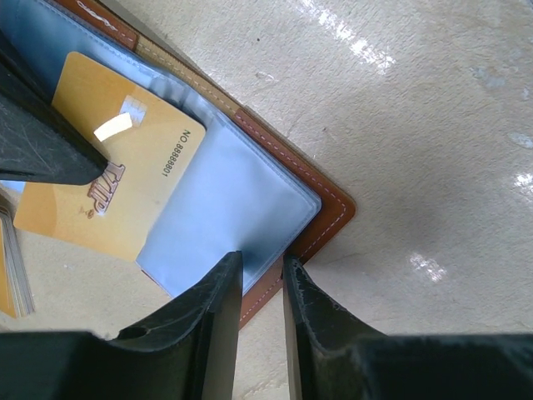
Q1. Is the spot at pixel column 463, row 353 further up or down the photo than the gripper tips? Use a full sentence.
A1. In the photo, the spot at pixel column 463, row 353 appears further down.

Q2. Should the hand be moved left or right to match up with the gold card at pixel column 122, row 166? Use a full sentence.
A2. For alignment with the gold card at pixel column 122, row 166, the direction of travel is left.

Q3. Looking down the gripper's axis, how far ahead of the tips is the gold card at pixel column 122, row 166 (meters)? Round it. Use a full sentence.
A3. Along where the gripper points, the separation between its tips and the gold card at pixel column 122, row 166 is 0.03 m.

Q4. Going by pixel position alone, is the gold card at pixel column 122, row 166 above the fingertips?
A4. Yes.

